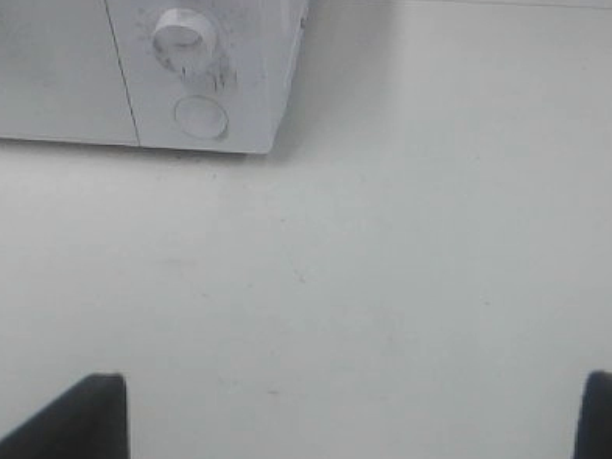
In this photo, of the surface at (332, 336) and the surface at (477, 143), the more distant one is the surface at (477, 143).
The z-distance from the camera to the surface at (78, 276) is 0.50 m.
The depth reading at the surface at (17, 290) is 0.49 m.
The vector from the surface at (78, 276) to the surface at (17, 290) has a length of 0.04 m.
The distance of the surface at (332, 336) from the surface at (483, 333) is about 0.09 m.
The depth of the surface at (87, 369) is 0.45 m.
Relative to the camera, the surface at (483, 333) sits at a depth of 0.45 m.
